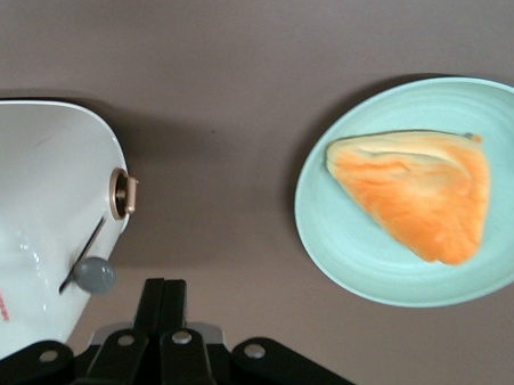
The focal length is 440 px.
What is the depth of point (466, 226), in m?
0.326
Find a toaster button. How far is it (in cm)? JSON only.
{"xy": [95, 273], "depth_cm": 25.0}
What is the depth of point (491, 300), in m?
0.389
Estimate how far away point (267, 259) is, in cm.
39.8
